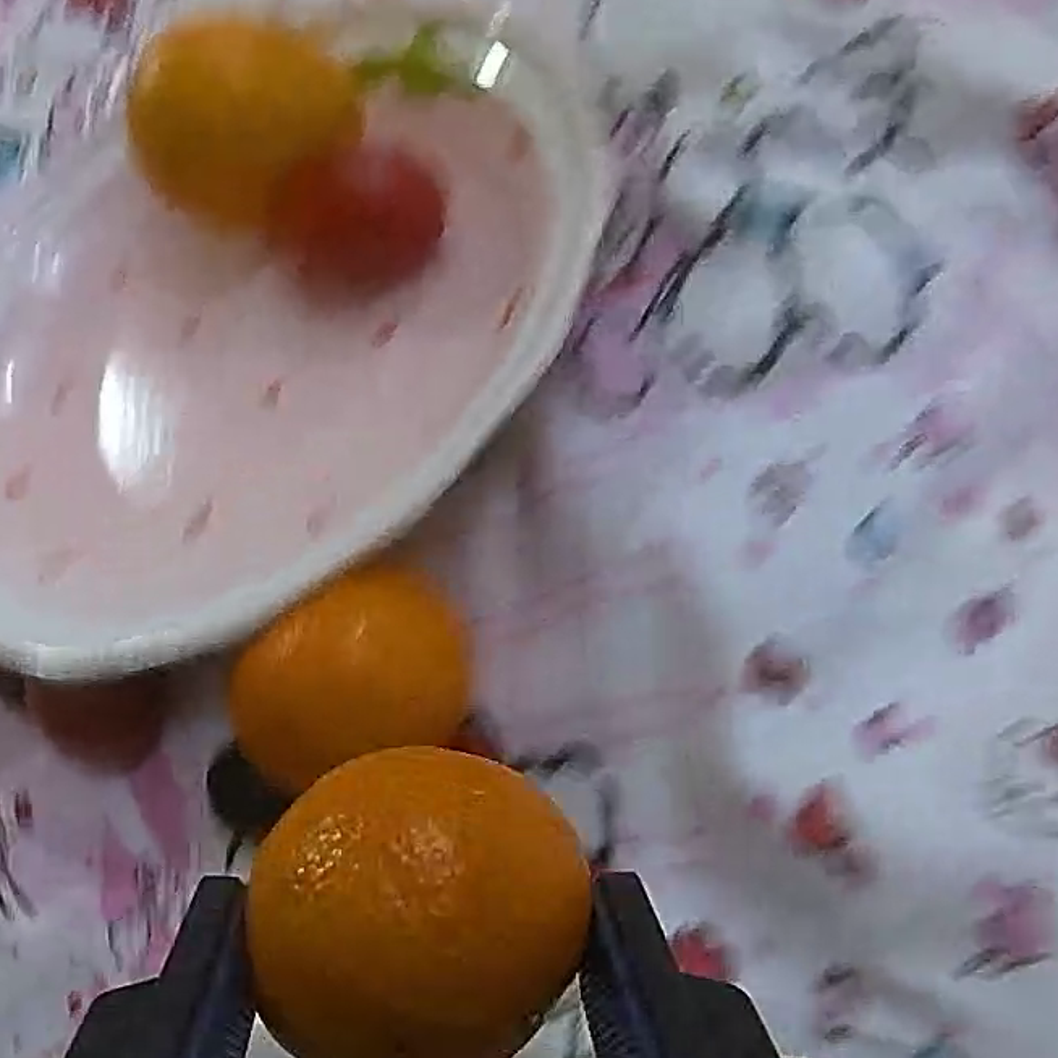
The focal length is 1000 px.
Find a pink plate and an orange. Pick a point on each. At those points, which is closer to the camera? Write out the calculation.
Pink plate: at (149, 439), depth ~ 24.5 cm
Orange: at (419, 892), depth ~ 10.1 cm
Comparison: 10.1 < 24.5
Answer: orange
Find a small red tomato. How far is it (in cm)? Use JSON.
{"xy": [356, 212], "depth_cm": 20.9}
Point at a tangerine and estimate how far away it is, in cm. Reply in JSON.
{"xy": [230, 96], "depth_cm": 20.6}
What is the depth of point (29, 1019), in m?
0.211
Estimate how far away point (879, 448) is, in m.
0.150
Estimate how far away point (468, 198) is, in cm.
21.7
